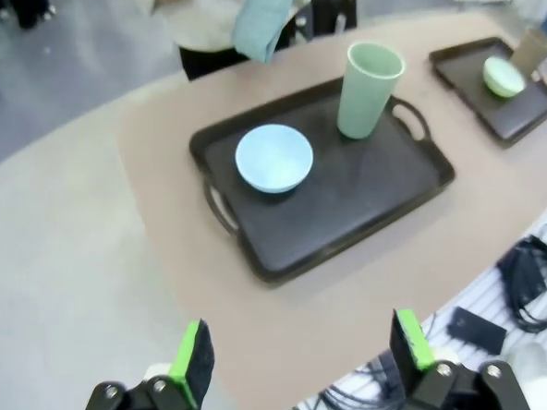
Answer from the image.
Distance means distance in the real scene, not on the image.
1. Tell me how far it is between point (429, 30) and point (506, 185).
20.2 inches
2. In this picture, how far from the camera is point (429, 30)?
32.2 inches
3. How much distance lies between point (90, 299) and point (517, 69), point to point?
65.9 inches
